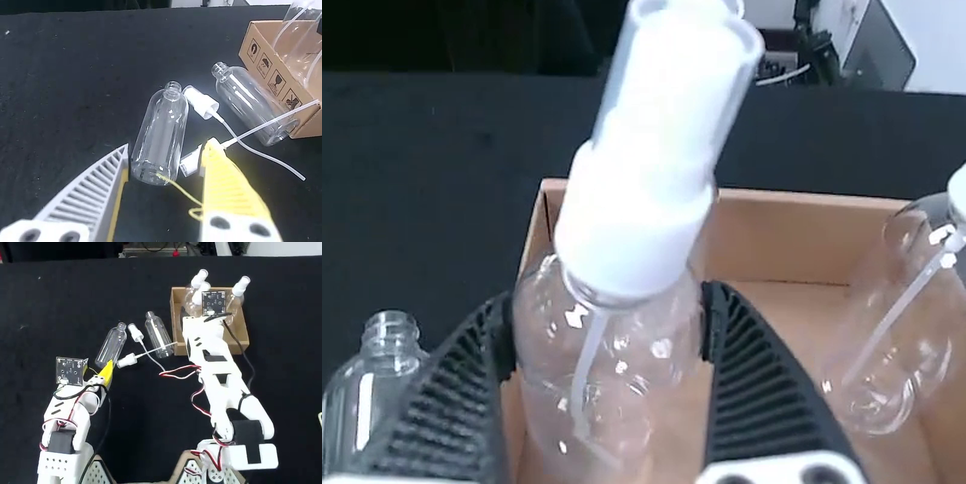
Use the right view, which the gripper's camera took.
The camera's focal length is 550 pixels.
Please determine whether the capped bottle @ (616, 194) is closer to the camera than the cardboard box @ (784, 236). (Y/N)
Y

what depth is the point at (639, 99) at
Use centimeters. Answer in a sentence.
From the lens, the point at (639, 99) is about 8.8 centimeters away.

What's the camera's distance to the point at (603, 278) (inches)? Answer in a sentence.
Seen from the camera, the point at (603, 278) lies at a depth of 4.2 inches.

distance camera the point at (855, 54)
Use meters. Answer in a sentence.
The point at (855, 54) has a depth from the camera of 1.435 meters.

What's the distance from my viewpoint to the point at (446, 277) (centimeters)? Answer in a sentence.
The camera is separated from the point at (446, 277) by 24.8 centimeters.

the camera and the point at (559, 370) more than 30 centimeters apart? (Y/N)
N

